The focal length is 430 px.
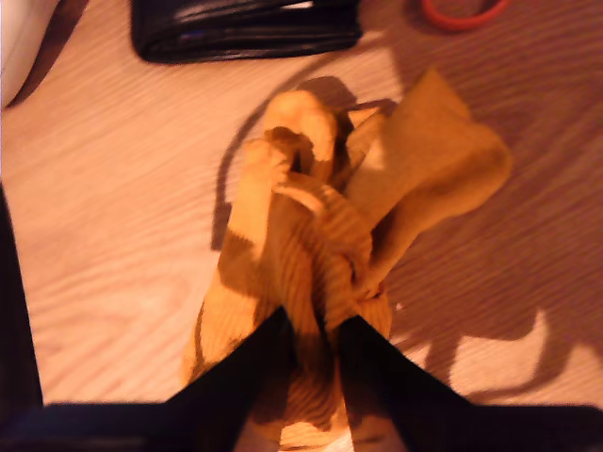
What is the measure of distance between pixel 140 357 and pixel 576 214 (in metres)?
0.173

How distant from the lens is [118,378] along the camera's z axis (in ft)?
0.581

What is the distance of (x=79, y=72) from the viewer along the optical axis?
0.180 m

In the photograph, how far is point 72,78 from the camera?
0.181m

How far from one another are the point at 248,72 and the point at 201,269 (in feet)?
0.262

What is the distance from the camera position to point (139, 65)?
175mm

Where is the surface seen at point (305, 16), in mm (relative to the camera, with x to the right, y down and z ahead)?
(-1, -74, 150)

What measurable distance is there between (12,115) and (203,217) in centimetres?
9.9

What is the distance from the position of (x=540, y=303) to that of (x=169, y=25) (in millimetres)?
166

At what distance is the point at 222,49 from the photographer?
160 mm

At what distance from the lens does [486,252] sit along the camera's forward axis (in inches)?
5.99

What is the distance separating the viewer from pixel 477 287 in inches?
6.01

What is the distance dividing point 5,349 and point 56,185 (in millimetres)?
75

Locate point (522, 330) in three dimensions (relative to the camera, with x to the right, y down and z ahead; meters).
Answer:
(0.075, 0.036, 0.150)

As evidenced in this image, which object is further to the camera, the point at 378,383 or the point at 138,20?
the point at 138,20

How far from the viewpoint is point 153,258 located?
0.175 meters

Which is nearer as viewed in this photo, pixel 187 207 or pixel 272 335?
pixel 272 335

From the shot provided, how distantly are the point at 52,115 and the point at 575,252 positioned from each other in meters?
0.211

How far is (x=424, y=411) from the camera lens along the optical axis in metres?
0.061

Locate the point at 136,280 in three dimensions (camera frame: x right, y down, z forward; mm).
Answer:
(-71, 21, 176)

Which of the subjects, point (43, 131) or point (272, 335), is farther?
point (43, 131)
